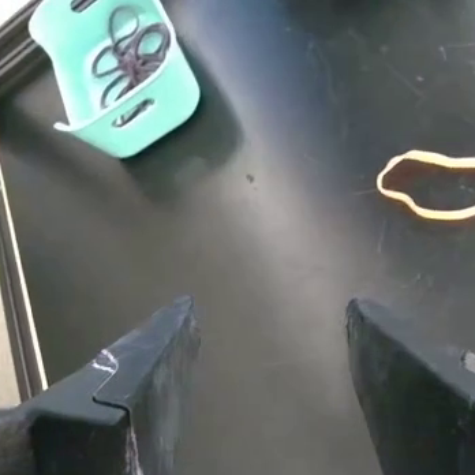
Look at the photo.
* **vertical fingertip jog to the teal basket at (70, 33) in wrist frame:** up by 9.1 cm
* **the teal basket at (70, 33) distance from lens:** 37.6 cm
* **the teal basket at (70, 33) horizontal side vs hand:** left
